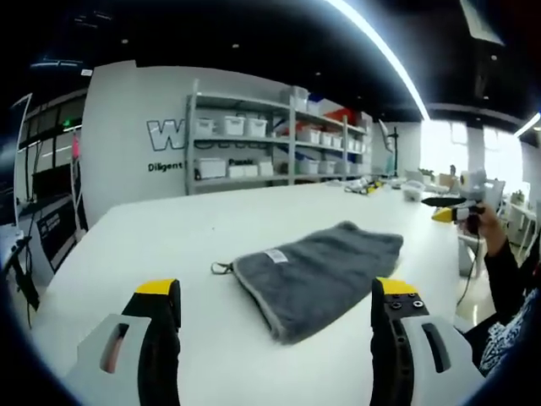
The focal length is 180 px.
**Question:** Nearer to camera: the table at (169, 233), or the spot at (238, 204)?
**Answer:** The table at (169, 233).

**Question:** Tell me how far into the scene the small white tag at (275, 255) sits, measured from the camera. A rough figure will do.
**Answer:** 0.3 m.

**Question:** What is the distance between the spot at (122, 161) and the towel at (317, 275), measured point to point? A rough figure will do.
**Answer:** 2.7 m.

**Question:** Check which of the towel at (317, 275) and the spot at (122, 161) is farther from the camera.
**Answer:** The spot at (122, 161).

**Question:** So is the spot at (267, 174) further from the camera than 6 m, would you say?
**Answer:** No.

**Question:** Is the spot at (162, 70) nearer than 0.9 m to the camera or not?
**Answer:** No.

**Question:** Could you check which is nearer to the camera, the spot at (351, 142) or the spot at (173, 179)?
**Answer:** The spot at (173, 179).

